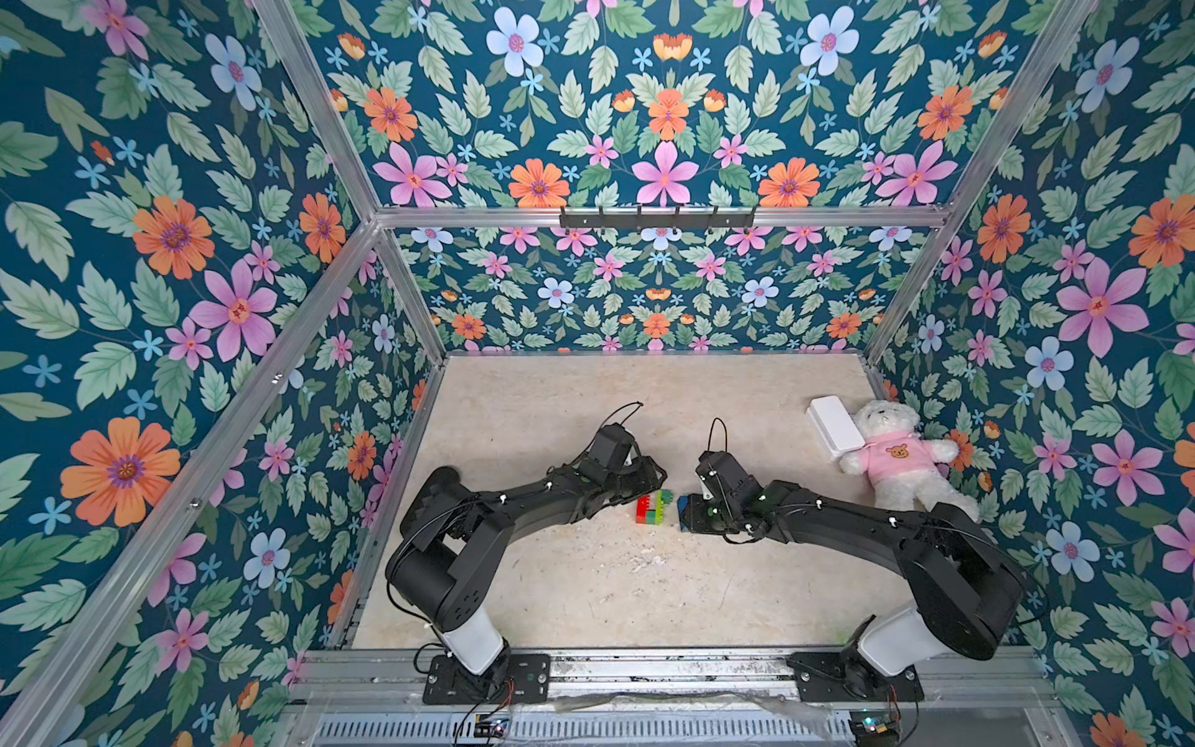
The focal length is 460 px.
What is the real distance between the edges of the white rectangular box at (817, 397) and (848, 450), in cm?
13.9
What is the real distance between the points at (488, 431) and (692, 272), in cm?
61.0
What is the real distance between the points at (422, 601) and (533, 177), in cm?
77.0
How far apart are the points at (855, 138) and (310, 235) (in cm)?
99.4
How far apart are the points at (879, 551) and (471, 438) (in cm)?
86.2
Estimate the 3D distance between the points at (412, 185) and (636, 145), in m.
0.450
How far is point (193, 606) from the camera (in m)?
0.591
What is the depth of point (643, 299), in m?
1.135
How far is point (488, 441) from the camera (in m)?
1.054
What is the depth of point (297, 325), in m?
0.728
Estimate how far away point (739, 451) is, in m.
1.041
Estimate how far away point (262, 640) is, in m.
0.700
